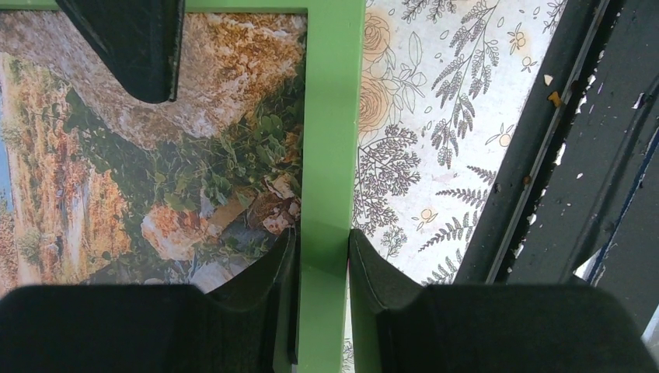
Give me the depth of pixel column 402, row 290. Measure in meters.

0.077m

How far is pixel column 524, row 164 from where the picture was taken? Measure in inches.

9.2in

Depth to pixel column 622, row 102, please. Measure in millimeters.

224mm

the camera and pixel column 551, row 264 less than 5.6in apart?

no

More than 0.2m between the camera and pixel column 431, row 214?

yes

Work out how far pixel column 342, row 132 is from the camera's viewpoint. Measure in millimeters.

140mm

